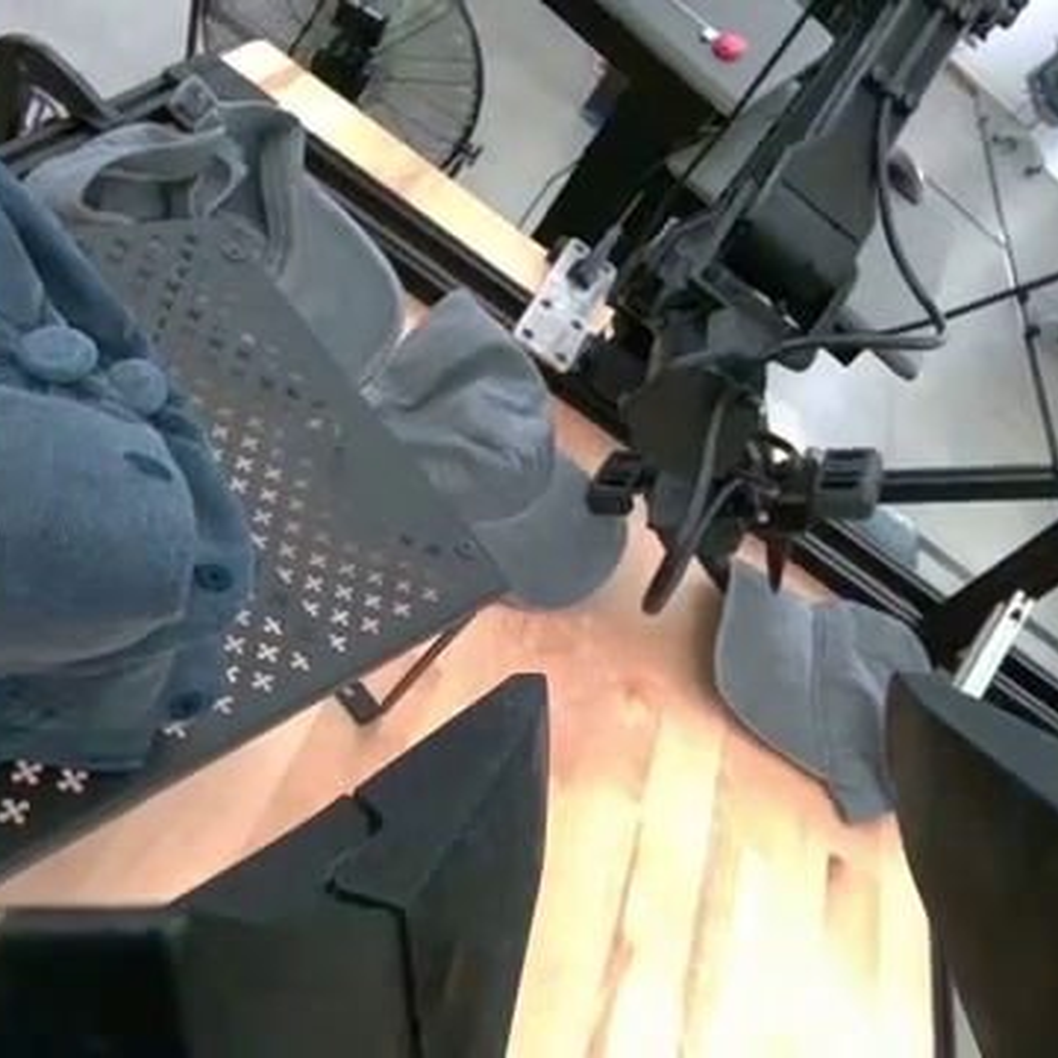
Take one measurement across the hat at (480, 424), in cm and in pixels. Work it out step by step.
True span ~ 20.4 cm
Edges: (414, 331), (599, 589)
Span in the image = sqrt((599 - 414)**2 + (589 - 331)**2) = 317 px
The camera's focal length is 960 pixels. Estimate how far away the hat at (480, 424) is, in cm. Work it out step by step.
Depth = focal length * true span / span in the image = 960 * 20.4 / 317 = 61.8 cm
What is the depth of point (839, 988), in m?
0.561
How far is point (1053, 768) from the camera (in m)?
0.079
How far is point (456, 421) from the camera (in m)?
0.576
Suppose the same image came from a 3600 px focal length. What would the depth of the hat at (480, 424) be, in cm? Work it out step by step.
Depth = focal length * true span / span in the image = 3600 * 20.4 / 317 = 231.7 cm
